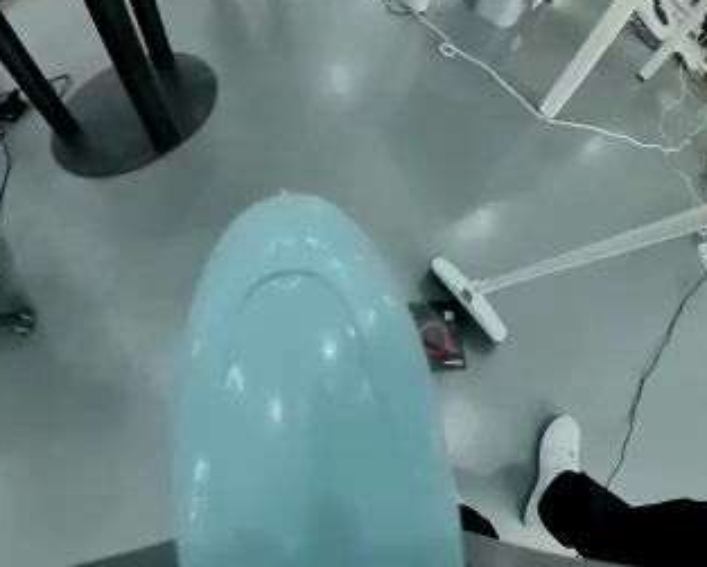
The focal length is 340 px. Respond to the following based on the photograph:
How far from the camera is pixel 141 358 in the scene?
0.702 meters

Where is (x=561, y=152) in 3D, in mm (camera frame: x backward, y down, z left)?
(-1110, -484, -729)

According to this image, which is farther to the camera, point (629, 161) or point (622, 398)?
point (629, 161)

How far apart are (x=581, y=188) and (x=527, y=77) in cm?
54.5

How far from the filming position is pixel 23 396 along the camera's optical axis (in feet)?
2.044

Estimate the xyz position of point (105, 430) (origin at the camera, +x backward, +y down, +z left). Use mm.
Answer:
(-630, 323, 581)

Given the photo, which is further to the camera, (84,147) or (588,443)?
(84,147)

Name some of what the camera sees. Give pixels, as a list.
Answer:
- teal dustpan handle (315, 475)

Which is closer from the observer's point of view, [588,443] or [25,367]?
[25,367]

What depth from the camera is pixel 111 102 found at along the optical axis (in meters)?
0.970

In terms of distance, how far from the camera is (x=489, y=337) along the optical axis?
2.714 ft

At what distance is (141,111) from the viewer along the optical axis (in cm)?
78.9

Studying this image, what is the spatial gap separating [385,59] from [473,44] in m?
0.445

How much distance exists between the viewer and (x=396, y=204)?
0.926 m

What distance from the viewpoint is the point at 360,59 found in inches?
45.09

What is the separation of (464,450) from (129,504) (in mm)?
798

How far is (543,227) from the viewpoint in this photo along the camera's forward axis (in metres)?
0.974

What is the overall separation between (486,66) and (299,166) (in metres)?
0.903
